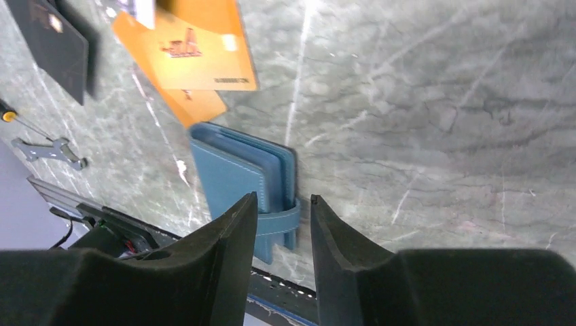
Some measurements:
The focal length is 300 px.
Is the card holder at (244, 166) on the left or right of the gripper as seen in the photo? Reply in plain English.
Measured against the claw, the card holder at (244, 166) lies left.
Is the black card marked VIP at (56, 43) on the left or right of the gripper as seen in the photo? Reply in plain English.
Measured against the claw, the black card marked VIP at (56, 43) lies left.
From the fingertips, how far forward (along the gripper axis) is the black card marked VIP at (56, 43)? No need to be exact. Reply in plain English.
Ignoring sideways offset, the black card marked VIP at (56, 43) is ahead of the fingertips along the gripper's pointing direction by 13 centimetres.
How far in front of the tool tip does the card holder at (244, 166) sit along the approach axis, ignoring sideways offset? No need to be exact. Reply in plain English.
The remaining forward travel before the fingers are even with the card holder at (244, 166) is 3 centimetres.
